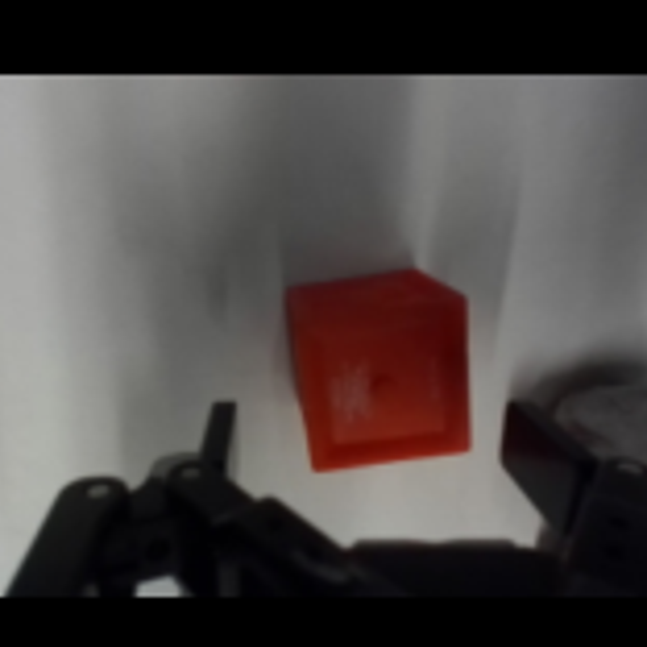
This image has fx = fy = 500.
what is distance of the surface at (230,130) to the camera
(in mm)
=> 185 millimetres.
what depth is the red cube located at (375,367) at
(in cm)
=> 16.1 centimetres.
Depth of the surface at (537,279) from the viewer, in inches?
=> 8.4 inches.
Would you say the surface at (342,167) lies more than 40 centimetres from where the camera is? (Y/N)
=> N.
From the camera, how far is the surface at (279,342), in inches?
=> 8.2 inches.
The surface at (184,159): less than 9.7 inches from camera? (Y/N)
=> Y.
